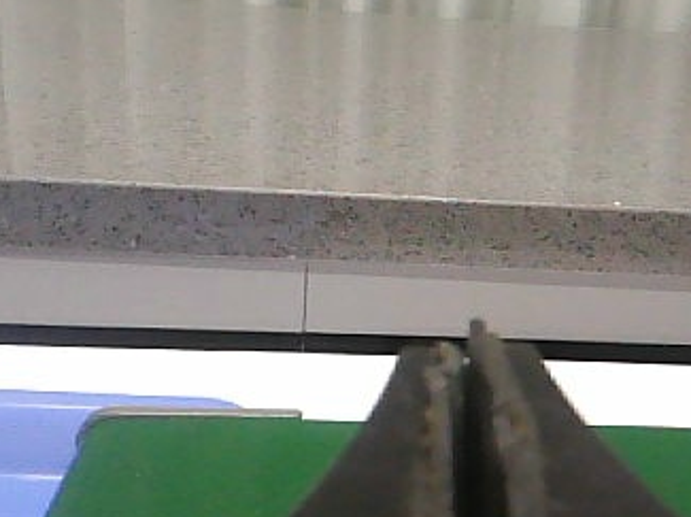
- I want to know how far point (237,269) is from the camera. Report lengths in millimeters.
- Approximately 590 mm.
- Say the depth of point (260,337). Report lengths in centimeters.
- 61.2 cm or so.
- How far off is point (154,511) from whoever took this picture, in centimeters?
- Approximately 35.2 cm.
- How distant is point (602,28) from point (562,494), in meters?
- Around 1.042 m.
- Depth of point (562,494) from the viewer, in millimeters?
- It's roughly 84 mm from the lens.
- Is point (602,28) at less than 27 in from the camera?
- no
